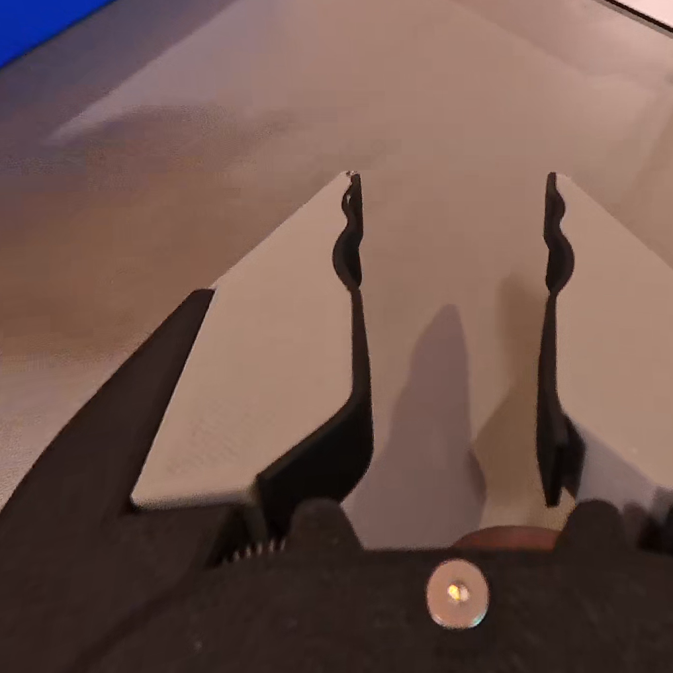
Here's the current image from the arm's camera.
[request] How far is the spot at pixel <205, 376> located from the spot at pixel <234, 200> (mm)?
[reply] 175 millimetres
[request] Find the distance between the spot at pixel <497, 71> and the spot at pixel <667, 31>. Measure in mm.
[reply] 107 millimetres
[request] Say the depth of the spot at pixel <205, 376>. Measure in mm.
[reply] 85 millimetres
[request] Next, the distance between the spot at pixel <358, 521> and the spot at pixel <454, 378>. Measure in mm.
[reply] 55 millimetres
